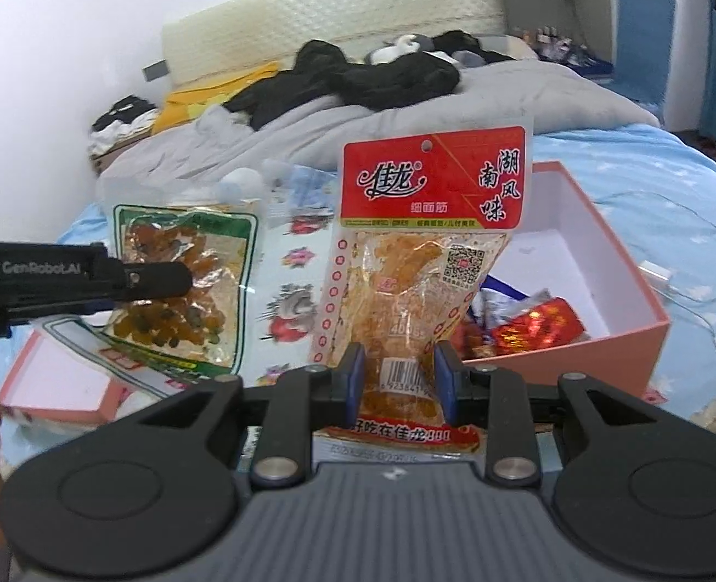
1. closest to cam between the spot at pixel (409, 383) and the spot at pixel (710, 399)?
The spot at pixel (409, 383).
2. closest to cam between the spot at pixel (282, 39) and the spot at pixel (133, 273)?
The spot at pixel (133, 273).
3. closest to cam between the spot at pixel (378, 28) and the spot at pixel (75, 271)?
The spot at pixel (75, 271).
